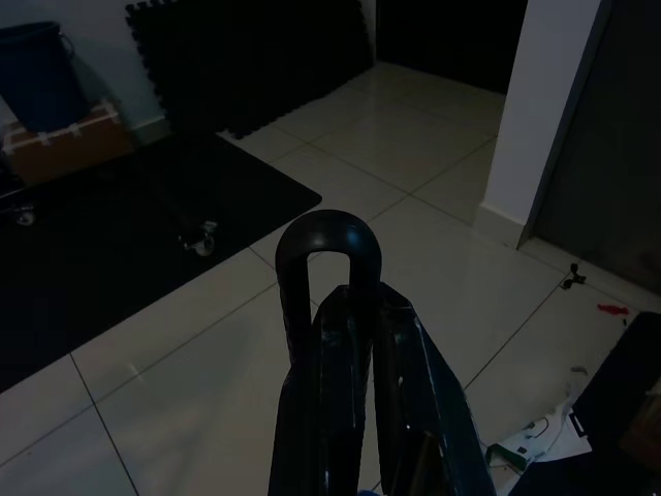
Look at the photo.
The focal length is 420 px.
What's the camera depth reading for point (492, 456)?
about 0.788 m
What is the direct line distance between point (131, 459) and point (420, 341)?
about 0.975 m
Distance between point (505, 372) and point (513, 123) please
about 0.587 m
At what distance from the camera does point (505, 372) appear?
about 0.923 m
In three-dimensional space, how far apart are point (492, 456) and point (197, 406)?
about 0.610 m
